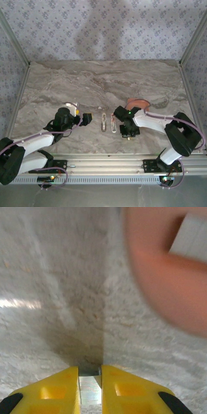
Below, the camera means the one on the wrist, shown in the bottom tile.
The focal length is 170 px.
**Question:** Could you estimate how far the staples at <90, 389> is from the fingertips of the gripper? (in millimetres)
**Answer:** 13mm

